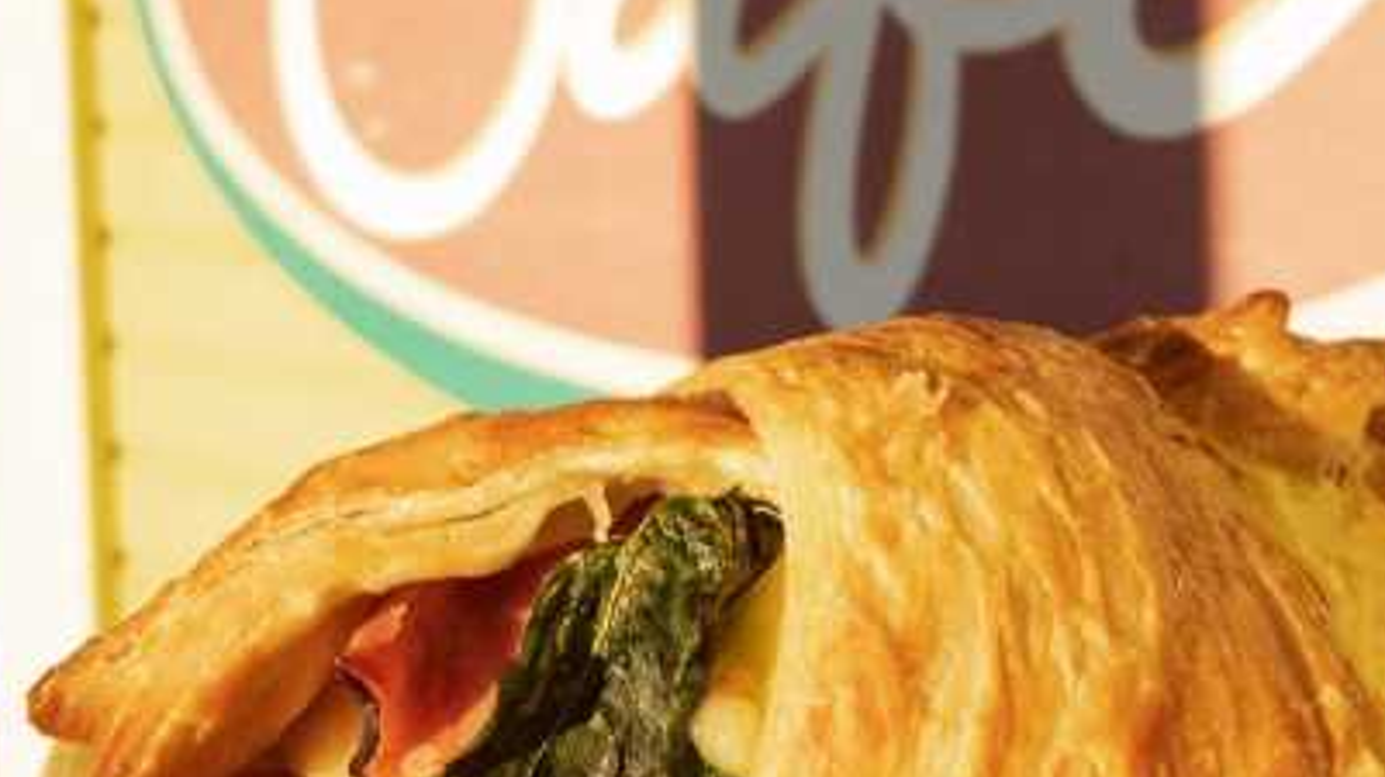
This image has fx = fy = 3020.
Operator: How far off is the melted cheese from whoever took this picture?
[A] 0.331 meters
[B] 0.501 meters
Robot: [A]
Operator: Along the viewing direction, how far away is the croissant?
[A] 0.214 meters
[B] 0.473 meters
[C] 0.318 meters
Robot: [C]
